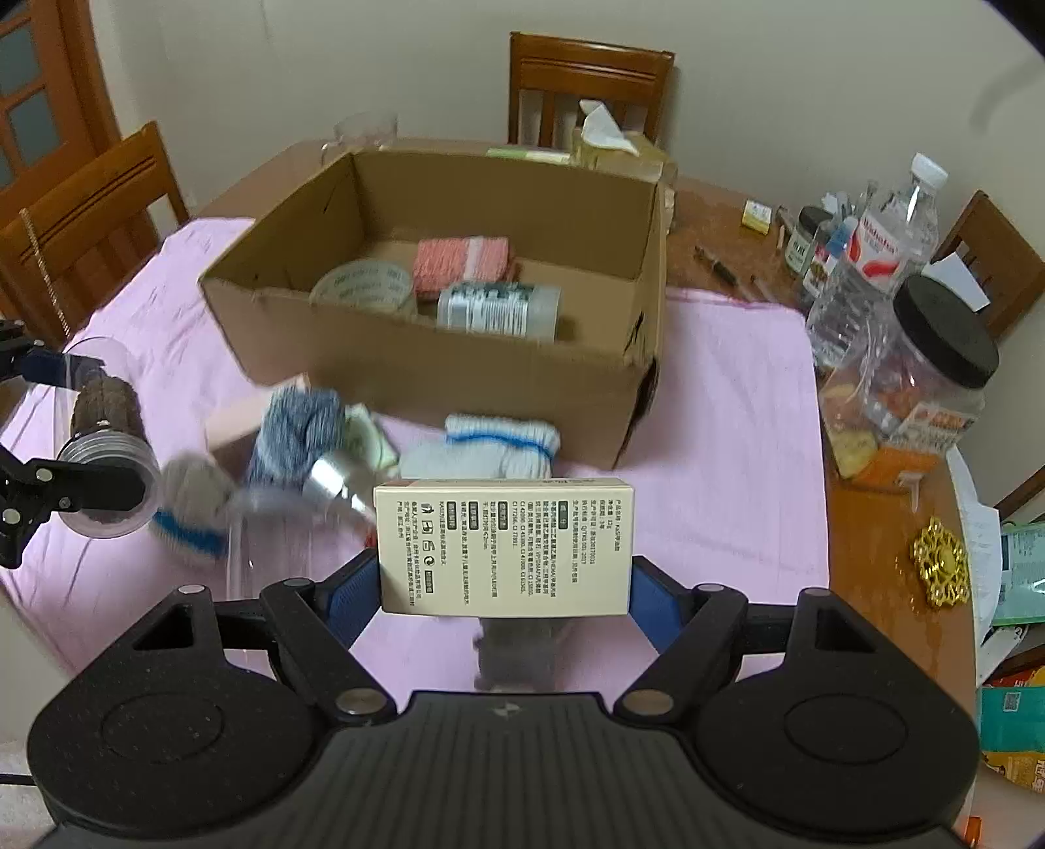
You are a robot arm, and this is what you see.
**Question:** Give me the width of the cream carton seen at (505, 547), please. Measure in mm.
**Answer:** 38 mm.

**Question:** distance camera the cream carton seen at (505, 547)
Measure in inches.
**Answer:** 5.0 in.

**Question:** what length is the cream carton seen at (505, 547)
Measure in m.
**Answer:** 0.069 m.

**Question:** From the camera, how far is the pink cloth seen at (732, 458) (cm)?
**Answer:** 31.6 cm.

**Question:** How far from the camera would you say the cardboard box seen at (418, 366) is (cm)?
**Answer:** 26.7 cm.

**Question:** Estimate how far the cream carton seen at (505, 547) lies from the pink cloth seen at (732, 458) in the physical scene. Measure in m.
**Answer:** 0.249 m.

